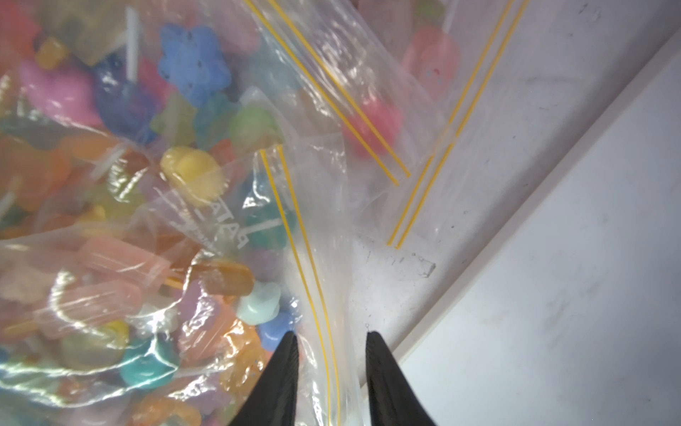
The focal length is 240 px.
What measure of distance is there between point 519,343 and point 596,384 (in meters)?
0.077

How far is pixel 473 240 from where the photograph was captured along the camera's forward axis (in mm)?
126

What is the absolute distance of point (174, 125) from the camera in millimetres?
83

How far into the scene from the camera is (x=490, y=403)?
0.167m

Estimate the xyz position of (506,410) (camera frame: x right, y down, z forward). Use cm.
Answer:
(11.5, 12.8, 17.0)

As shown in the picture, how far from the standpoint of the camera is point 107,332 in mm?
88

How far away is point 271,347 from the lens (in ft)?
0.375

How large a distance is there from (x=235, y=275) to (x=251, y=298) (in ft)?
0.044

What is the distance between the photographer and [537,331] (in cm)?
14.7

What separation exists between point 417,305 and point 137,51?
0.159 m

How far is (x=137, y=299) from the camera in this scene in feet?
0.292

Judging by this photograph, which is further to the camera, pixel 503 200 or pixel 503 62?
pixel 503 200

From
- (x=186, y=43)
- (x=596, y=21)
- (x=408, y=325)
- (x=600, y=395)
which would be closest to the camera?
(x=186, y=43)

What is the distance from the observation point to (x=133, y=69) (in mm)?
76

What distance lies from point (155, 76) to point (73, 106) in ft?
0.093

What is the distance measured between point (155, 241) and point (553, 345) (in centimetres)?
22.2

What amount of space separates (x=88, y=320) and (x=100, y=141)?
60mm

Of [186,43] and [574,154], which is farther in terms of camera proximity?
[574,154]

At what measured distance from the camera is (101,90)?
0.251 feet

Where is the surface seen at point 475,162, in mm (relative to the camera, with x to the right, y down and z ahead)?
(62, -22, 111)

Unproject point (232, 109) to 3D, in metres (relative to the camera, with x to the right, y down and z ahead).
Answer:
(-0.040, -0.036, 0.087)

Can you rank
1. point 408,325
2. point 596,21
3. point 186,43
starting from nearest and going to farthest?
point 186,43 < point 596,21 < point 408,325

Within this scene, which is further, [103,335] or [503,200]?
[503,200]
